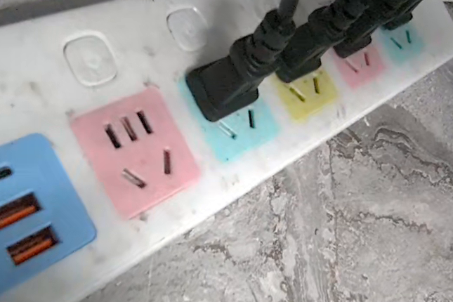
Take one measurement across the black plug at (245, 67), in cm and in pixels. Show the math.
Actual span: about 4.1 cm
Edge pixels: (197, 104), (294, 32)
Span in the image = sqrt((294 - 197)^2 + (104 - 32)^2) = 121 px
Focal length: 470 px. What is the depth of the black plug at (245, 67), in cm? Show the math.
Distance = focal length * actual span / span in the image = 470 * 4.1 / 121 = 15.9 cm
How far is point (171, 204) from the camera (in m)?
0.153
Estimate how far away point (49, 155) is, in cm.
13.7
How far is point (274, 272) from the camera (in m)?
0.205
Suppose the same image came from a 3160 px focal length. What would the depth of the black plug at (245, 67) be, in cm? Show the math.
Distance = focal length * actual span / span in the image = 3160 * 4.1 / 121 = 107.1 cm
